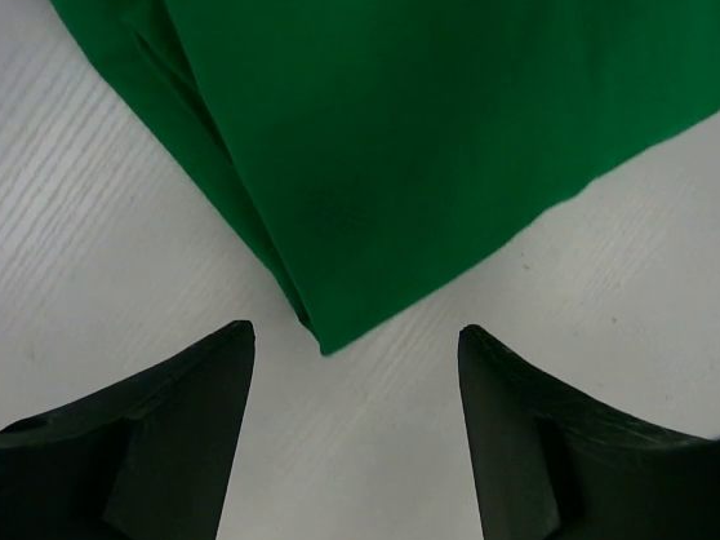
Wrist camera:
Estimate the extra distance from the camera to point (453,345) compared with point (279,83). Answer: 0.075 m.
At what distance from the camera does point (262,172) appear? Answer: 0.185 m.
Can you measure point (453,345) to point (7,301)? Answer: 0.195 m.
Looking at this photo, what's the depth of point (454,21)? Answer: 0.184 m.
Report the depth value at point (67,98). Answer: 0.185 m.
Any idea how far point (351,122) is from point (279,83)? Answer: 0.029 m.
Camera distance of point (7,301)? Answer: 0.197 m.
